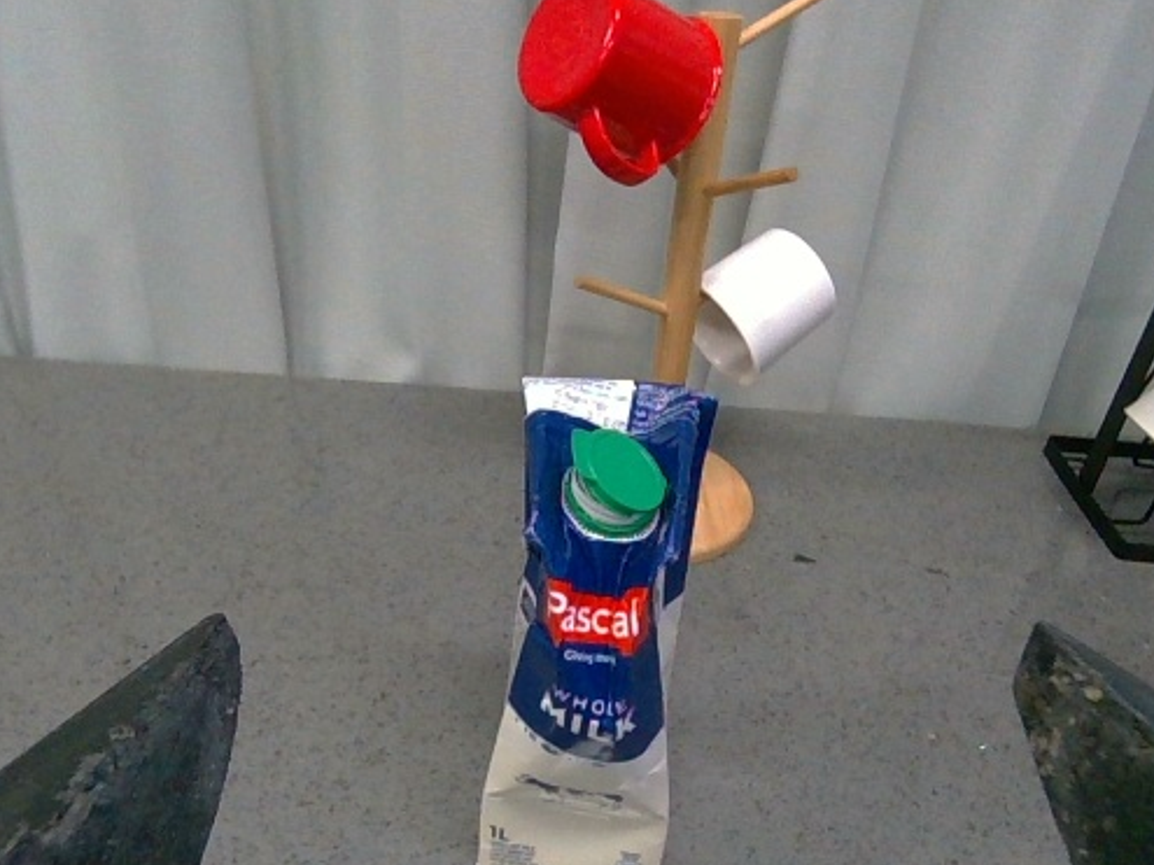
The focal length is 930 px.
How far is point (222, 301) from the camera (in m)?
0.689
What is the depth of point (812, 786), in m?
0.424
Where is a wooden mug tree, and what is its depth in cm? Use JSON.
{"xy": [726, 511], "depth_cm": 58.1}
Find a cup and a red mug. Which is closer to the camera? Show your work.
Cup: pixel (765, 292), depth ≈ 51.3 cm
Red mug: pixel (625, 68), depth ≈ 40.0 cm
Compare the depths: 40.0 < 51.3
Answer: red mug
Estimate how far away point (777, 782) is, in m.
0.424
